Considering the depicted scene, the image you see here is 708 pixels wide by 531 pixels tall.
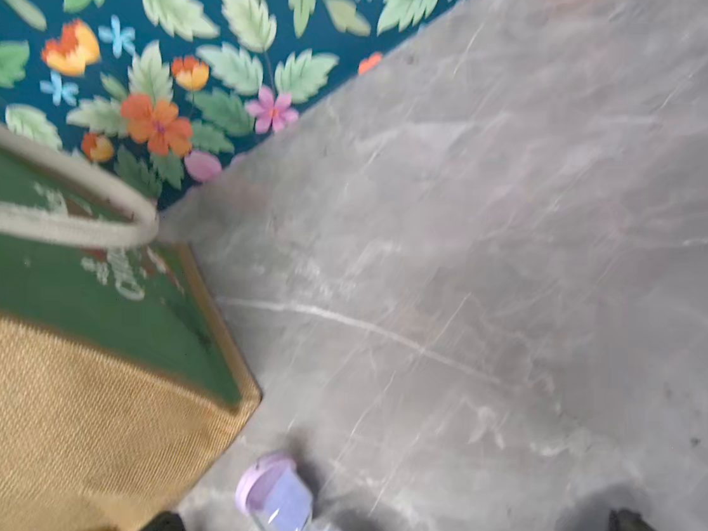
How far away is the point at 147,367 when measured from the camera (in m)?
0.299

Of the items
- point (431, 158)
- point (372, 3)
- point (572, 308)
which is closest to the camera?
point (572, 308)

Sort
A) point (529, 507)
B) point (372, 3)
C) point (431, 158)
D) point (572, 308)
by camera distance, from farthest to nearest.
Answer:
point (372, 3) → point (431, 158) → point (572, 308) → point (529, 507)

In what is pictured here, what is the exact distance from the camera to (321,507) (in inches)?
11.54

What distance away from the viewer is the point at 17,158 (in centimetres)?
32.8

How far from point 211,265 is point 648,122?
0.432 meters

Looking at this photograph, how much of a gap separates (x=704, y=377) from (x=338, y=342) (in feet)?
0.795

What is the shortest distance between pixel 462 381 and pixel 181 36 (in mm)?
418

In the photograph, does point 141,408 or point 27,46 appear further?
point 27,46

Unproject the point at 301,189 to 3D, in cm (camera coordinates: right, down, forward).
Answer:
(-5.5, -7.6, 47.5)

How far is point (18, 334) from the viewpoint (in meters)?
0.251

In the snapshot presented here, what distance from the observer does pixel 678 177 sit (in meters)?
0.266

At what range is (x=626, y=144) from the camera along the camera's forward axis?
29.6cm

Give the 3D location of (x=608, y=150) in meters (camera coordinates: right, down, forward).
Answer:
(0.184, -0.077, 0.301)

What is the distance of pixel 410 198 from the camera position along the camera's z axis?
38.2 centimetres

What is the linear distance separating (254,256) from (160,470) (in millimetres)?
209

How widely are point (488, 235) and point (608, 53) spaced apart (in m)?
0.172

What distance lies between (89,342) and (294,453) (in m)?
0.158

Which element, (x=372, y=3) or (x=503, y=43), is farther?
(x=372, y=3)

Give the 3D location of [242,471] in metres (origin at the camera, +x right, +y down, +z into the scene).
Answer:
(-0.090, 0.157, 0.345)

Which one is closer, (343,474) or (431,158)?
(343,474)

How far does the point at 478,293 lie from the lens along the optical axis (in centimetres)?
30.4

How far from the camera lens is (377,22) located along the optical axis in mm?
463
